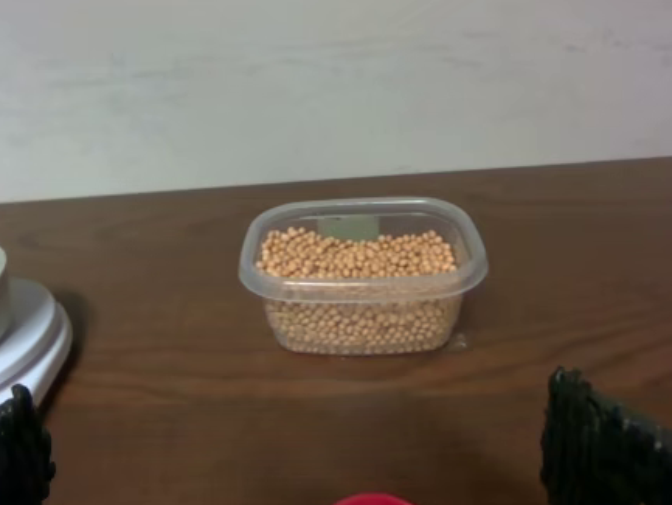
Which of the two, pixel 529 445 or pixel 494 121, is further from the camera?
pixel 494 121

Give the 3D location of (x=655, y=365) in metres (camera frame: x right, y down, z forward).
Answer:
(0.201, 0.072, 0.340)

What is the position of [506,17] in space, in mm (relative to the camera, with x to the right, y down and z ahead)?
(176, -244, 543)

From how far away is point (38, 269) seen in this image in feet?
1.544

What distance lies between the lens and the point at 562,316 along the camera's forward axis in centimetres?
38.5

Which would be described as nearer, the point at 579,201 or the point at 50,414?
the point at 50,414

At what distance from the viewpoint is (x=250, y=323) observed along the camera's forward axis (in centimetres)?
38.8

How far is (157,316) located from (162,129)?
0.271m

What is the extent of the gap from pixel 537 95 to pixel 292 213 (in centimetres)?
35.5

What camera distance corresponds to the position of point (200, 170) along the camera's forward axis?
1.985ft

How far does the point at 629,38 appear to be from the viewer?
563 millimetres

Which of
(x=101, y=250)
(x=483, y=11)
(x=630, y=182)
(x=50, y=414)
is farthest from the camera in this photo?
(x=630, y=182)

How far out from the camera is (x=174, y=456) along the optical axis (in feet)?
0.941

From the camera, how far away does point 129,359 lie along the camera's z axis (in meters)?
0.357

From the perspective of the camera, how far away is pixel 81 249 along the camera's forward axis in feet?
1.653

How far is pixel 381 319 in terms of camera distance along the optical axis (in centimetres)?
32.4

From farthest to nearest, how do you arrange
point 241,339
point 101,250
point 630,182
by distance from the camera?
point 630,182 > point 101,250 > point 241,339

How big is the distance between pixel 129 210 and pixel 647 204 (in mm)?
554

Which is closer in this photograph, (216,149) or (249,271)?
(249,271)

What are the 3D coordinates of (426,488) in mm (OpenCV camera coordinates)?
(46, 123, 268)

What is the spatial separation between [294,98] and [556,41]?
0.285 metres

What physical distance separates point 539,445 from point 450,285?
0.326 ft

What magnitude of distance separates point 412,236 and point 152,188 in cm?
37.0
